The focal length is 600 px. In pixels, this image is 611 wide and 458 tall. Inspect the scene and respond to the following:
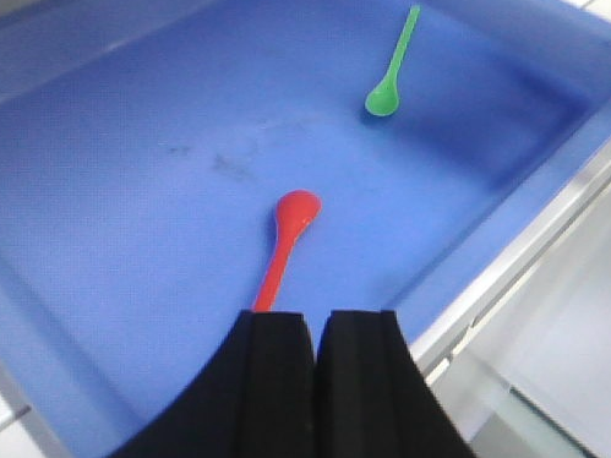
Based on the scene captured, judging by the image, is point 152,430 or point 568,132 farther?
point 568,132

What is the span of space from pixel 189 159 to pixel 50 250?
7.5 cm

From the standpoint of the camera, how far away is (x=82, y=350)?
23.2 cm

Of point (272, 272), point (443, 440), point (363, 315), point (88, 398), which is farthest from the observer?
point (272, 272)

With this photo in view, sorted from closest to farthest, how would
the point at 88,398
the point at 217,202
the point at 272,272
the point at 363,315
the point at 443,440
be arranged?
the point at 443,440 → the point at 363,315 → the point at 88,398 → the point at 272,272 → the point at 217,202

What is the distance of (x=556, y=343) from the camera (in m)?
1.019

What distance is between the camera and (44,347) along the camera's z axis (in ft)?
0.666

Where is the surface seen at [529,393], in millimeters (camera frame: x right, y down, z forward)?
(423, 310, 1154)

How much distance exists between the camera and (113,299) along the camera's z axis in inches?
9.68

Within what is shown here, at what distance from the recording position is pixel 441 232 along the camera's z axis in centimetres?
27.0

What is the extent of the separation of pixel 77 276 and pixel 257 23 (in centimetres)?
19.6

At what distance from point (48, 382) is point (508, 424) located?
1.134m

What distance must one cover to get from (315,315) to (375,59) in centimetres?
17.4

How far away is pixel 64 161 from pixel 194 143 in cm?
6.1

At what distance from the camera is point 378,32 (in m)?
0.365

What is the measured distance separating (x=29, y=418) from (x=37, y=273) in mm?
59

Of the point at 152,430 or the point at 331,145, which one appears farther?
the point at 331,145

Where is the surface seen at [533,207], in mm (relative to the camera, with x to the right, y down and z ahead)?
(93, -9, 244)

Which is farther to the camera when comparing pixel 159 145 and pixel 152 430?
pixel 159 145

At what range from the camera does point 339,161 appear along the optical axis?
0.297 m

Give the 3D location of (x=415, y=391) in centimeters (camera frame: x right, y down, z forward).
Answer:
(1.7, 2.4, 9.2)

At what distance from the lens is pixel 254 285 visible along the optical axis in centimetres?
25.1

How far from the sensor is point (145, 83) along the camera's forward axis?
32.9cm
